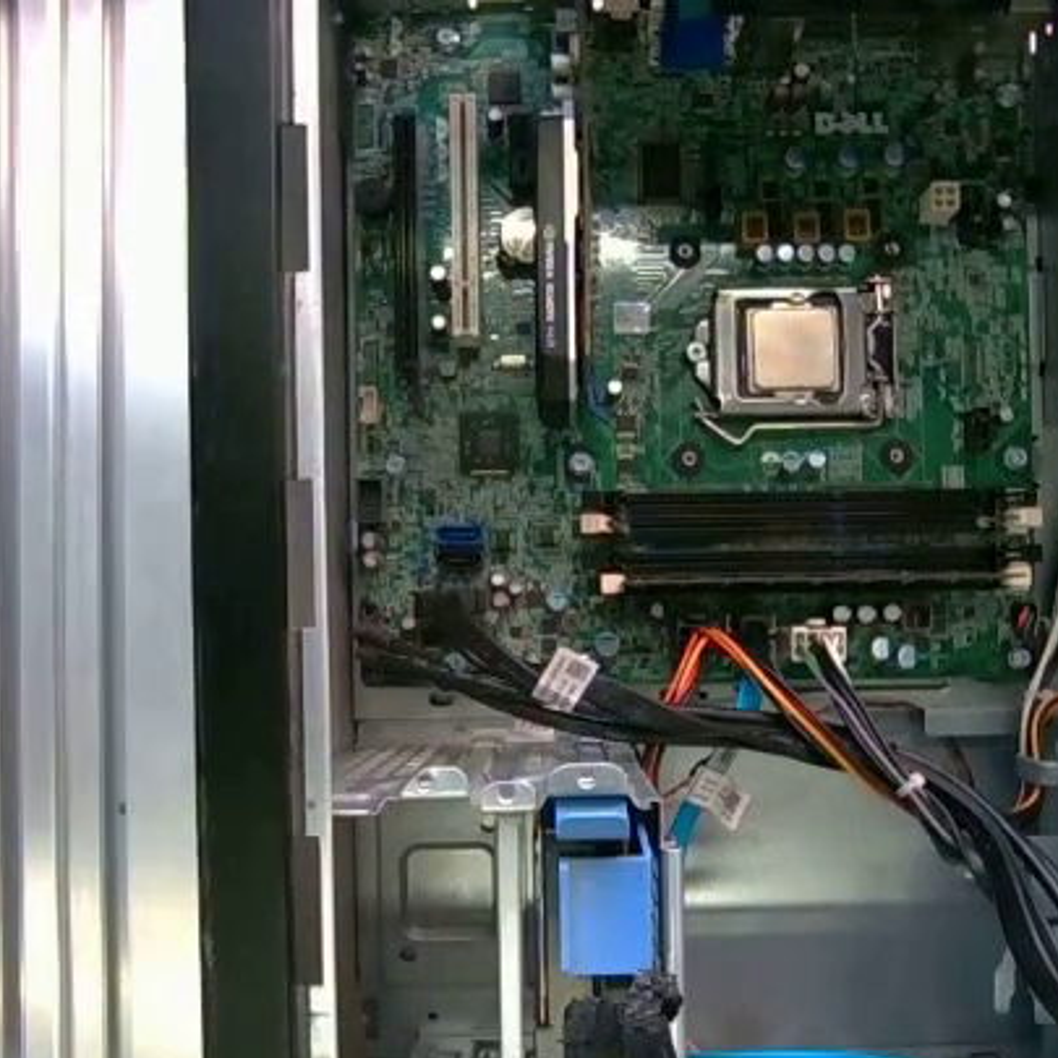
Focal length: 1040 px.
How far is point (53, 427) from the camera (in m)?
0.39
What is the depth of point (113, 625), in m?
0.39
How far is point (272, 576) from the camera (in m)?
0.21
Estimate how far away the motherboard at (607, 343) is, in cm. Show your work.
Real size ~ 24.2 cm
Endpoints: (353, 346), (1027, 339)
Apparent size = sqrt((1027 - 353)**2 + (346 - 339)**2) = 674 px
Depth = focal length * real size / apparent size = 1040 * 24.2 / 674 = 37.3 cm
